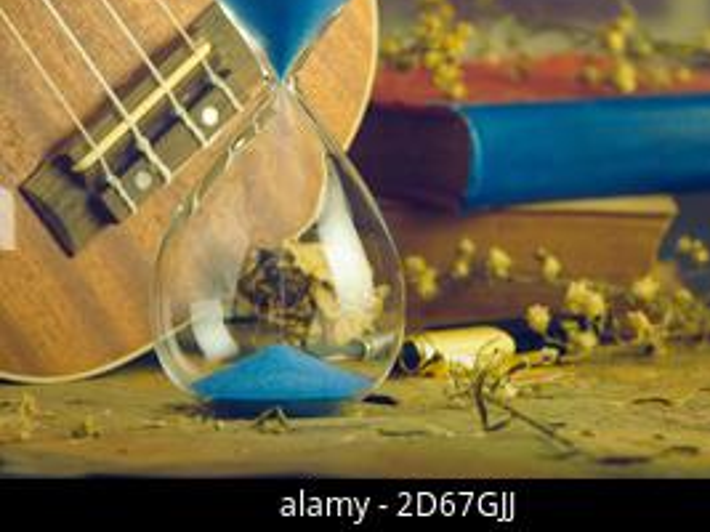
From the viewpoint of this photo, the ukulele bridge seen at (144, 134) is 0.80 m away.
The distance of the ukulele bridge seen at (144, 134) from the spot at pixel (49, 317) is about 0.05 m.
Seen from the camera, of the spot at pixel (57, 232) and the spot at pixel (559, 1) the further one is the spot at pixel (559, 1).
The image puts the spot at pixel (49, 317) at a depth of 0.79 m.
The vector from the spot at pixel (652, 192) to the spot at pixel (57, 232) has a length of 0.18 m.
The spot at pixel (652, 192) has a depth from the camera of 0.88 m.
